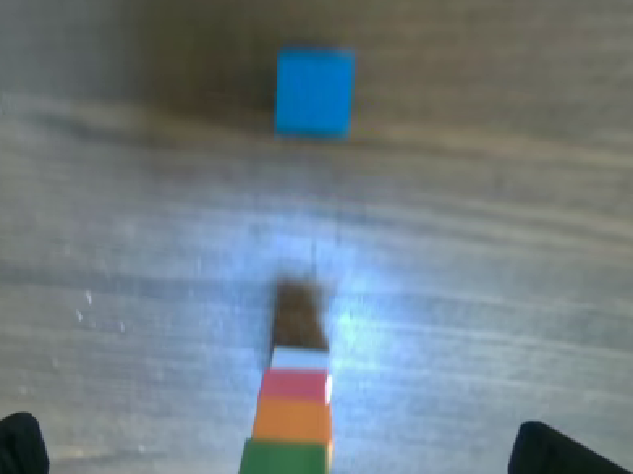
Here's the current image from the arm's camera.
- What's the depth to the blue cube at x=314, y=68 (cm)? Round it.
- 18 cm.
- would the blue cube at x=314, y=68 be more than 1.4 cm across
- Yes
